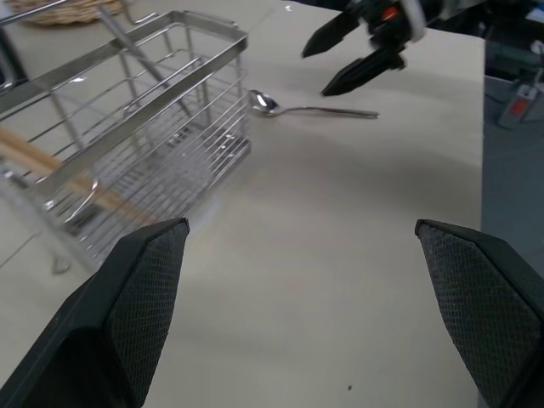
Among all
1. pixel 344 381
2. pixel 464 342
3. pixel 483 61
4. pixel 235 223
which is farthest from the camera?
pixel 483 61

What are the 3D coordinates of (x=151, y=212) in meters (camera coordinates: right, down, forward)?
(-0.098, 0.005, 0.275)

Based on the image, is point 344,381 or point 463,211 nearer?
point 344,381

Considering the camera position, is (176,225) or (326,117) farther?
(326,117)

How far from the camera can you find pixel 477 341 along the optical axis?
7.3 centimetres

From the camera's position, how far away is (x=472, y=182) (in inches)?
14.04

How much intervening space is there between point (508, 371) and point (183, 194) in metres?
0.28

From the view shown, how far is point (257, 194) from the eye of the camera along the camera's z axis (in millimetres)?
333

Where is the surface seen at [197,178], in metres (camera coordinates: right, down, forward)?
(-0.070, -0.026, 0.318)

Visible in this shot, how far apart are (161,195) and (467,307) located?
249 mm

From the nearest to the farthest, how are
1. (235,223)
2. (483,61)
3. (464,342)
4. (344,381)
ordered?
(464,342)
(344,381)
(235,223)
(483,61)

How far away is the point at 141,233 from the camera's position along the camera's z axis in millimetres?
82

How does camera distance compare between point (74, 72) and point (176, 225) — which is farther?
point (74, 72)

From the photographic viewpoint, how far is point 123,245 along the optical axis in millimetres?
75

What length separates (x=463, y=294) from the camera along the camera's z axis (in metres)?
0.08

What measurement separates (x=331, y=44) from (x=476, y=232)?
31.7cm

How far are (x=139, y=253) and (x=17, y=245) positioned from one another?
0.958ft

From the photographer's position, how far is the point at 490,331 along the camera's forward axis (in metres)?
0.07

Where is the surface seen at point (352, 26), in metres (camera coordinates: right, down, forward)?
(0.081, -0.182, 0.337)

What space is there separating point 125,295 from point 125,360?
0.01 meters

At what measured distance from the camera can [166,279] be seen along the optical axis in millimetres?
82

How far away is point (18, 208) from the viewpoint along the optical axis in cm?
18.8

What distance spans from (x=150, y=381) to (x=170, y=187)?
0.23 metres
